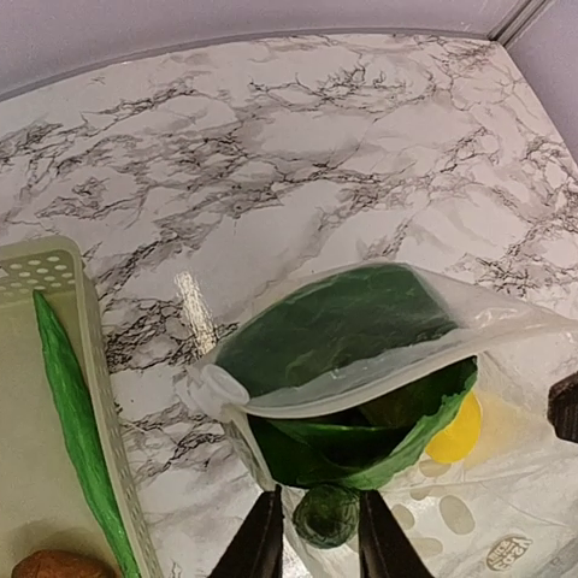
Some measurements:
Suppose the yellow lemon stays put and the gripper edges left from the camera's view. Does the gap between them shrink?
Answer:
no
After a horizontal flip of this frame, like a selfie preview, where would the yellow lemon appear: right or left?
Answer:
left
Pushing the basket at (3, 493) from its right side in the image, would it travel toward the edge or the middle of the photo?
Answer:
the edge
